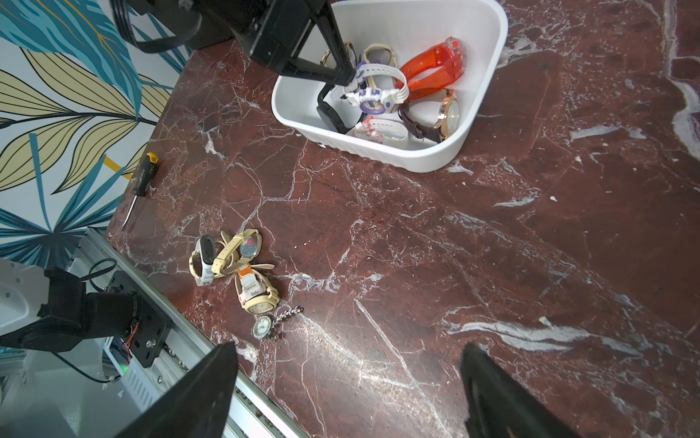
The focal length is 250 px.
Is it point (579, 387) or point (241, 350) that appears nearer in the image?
point (579, 387)

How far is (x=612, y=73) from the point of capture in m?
0.23

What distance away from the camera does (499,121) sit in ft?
0.85

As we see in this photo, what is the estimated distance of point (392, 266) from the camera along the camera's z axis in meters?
0.27

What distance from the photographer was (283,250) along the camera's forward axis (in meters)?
0.33

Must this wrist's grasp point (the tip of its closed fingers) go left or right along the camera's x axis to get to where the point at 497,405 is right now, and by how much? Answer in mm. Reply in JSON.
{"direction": "right", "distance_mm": 45}

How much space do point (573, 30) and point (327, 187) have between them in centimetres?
30.3

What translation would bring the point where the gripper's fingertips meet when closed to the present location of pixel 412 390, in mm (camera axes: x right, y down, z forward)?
(65, 103, 137)

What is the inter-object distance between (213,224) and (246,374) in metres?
0.22

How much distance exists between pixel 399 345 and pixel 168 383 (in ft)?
1.11

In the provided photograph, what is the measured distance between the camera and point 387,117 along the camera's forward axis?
0.30 m

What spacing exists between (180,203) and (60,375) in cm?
38.4

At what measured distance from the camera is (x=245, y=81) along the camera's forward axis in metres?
0.47

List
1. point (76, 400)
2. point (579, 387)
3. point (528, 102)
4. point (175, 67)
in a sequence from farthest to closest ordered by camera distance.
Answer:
point (175, 67)
point (76, 400)
point (528, 102)
point (579, 387)

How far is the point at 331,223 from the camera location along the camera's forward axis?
1.028 ft

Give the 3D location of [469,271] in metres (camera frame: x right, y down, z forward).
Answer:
(0.122, 0.050, 0.237)

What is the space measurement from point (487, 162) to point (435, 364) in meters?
0.19

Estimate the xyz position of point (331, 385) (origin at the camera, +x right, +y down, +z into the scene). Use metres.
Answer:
(-0.012, 0.169, 0.264)

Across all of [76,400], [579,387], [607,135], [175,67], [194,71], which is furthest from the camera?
[175,67]

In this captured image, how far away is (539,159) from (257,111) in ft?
1.33

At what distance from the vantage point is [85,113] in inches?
20.69

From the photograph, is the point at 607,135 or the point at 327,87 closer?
the point at 607,135

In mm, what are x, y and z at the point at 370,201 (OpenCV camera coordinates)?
(32, -16, 298)

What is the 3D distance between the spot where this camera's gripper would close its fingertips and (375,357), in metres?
0.18

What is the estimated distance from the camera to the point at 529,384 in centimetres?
20.0

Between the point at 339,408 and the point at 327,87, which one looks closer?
the point at 339,408

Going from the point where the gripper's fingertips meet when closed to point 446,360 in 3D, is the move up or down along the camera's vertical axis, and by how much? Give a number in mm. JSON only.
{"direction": "down", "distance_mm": 74}
